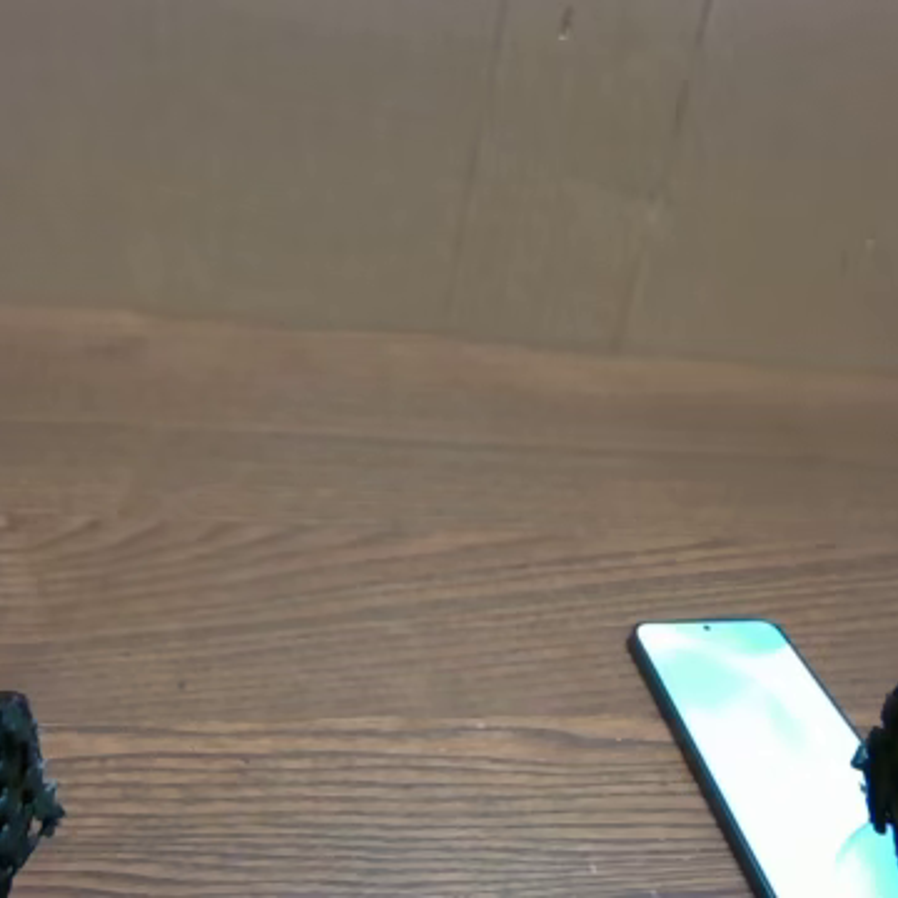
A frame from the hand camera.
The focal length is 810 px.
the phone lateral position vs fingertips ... right: 0.131 m
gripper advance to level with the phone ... 0.167 m
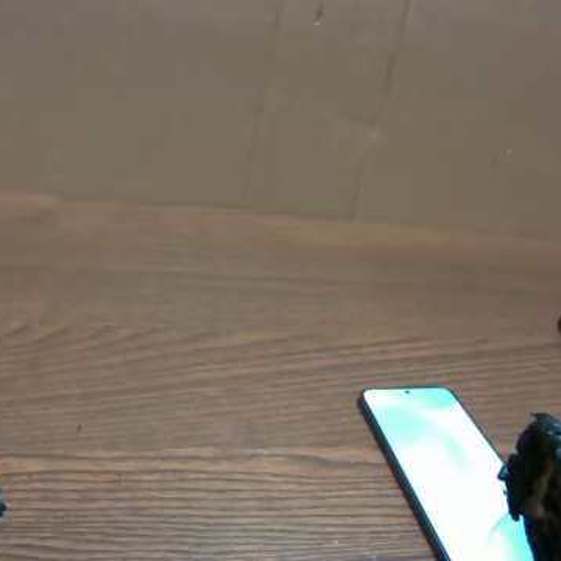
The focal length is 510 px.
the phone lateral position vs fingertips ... right: 0.131 m
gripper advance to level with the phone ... 0.173 m
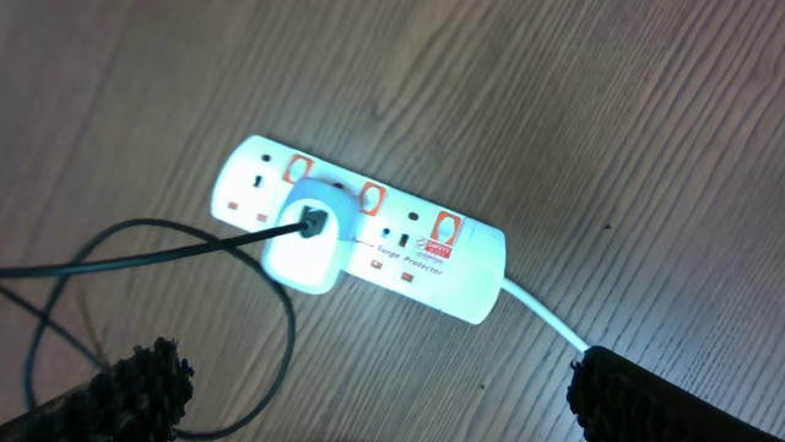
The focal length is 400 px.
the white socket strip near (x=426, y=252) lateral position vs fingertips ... right: 0.024 m
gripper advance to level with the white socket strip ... 0.160 m
